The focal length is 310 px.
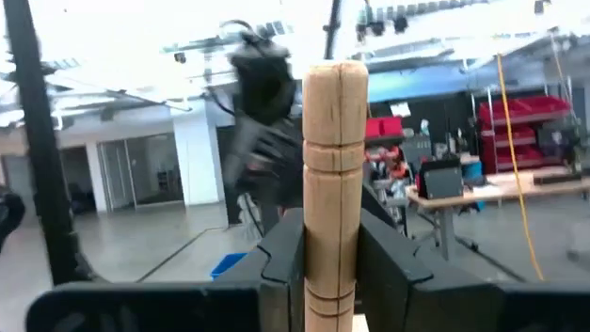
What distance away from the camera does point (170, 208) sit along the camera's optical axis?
5.935 metres

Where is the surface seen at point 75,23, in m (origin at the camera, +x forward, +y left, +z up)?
(3.427, 2.493, 1.626)

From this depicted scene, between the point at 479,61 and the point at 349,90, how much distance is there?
5.805 meters

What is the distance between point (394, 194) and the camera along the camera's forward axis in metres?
2.055

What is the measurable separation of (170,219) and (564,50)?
699.2 centimetres

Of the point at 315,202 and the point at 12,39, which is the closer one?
the point at 315,202

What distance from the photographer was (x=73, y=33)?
3.581 m

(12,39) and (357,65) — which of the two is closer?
(357,65)

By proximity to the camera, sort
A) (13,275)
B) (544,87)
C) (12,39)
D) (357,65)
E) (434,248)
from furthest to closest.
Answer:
(544,87)
(13,275)
(434,248)
(12,39)
(357,65)

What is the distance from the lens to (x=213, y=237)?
431.8cm

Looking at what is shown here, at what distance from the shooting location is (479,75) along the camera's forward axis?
15.728 feet

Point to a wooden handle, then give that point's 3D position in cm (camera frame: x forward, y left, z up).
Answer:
(334, 176), at (8.2, -1.1, -0.3)

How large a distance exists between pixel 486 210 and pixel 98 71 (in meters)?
5.882

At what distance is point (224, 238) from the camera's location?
4.252 metres

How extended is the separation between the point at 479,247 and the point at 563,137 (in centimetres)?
254.8

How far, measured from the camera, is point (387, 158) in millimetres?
2091

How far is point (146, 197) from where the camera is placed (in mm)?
5683

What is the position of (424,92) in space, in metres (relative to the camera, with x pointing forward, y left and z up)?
(4.869, -2.091, 1.182)
